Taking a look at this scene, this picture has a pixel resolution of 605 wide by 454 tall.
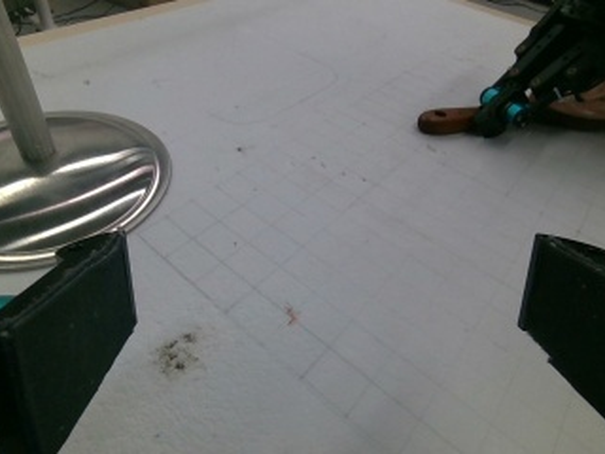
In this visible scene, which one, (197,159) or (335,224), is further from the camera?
(197,159)

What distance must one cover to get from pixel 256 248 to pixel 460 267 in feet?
0.383

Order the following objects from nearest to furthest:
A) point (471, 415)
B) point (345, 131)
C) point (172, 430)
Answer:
point (172, 430) → point (471, 415) → point (345, 131)

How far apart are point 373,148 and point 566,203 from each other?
5.50 inches

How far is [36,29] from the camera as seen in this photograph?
170.5 centimetres

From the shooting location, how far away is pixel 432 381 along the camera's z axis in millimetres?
187

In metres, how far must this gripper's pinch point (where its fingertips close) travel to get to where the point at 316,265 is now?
0.113

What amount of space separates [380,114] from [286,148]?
101mm

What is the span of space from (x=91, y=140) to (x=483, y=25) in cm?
52.1

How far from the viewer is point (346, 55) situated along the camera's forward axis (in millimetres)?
430

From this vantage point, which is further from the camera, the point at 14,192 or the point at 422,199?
the point at 422,199

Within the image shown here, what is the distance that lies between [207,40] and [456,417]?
401 mm

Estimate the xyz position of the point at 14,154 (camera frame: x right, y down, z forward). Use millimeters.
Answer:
(-173, -44, 238)

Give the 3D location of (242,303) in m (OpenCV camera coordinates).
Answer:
(-0.030, 0.038, 0.203)

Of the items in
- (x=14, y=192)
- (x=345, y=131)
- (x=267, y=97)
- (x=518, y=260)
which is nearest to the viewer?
(x=14, y=192)

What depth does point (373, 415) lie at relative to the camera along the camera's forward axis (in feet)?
0.566

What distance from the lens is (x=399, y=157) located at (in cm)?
30.9

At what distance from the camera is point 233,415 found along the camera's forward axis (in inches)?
6.50

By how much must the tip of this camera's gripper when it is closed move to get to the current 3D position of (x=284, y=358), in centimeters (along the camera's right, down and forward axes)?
(-1.3, 5.2, 7.2)

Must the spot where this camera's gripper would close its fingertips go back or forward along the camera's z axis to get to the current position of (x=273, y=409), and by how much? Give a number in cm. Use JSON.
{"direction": "forward", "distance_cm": 5.5}

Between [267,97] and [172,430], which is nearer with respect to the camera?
[172,430]

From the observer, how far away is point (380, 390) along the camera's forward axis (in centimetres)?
18.0

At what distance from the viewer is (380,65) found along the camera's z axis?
42.2 centimetres

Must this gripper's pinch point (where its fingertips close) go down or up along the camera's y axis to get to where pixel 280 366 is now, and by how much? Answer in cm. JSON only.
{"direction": "down", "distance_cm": 5.5}

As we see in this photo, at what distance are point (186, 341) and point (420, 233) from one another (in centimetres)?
15.1

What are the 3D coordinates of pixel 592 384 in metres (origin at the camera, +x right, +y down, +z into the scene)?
(0.054, 0.029, 0.078)

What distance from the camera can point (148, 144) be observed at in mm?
277
